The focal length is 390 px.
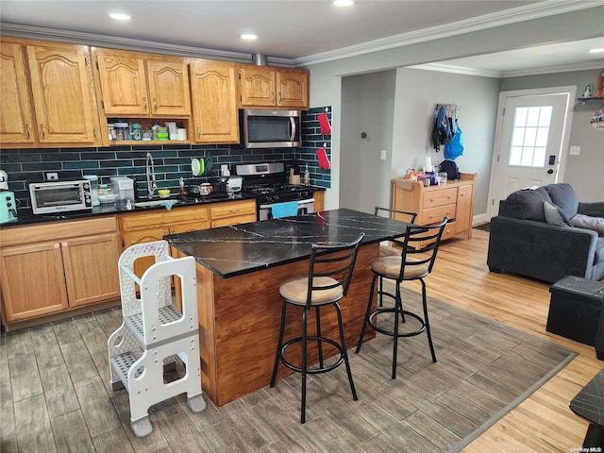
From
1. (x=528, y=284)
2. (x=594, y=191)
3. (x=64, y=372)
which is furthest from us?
(x=594, y=191)

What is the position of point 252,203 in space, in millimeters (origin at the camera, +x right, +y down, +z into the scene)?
(-531, -248, 4160)

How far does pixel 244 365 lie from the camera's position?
2281 millimetres

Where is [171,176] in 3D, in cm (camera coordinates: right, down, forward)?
(-143, -55, 424)

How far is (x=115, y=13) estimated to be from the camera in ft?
9.43

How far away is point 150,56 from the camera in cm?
357

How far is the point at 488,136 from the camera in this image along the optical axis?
6410 millimetres

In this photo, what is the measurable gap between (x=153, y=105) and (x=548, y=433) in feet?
12.7

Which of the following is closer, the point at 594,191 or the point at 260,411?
the point at 260,411

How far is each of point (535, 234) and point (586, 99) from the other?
2.80m

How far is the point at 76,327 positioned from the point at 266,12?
288 centimetres

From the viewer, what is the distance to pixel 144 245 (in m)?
2.37

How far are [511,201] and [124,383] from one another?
3.99 metres

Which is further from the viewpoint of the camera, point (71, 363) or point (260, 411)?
point (71, 363)

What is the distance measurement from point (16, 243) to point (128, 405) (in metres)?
1.65

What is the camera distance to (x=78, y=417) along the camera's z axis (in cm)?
214

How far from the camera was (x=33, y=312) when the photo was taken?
3.12m

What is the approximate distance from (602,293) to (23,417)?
3835mm

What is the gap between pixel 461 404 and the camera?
2238 mm

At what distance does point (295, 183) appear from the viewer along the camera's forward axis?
16.3 ft

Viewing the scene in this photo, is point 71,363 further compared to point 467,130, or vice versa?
point 467,130

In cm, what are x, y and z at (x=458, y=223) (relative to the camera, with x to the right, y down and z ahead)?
(222, -5, 552)

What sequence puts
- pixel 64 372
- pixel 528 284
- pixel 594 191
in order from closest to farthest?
pixel 64 372 → pixel 528 284 → pixel 594 191
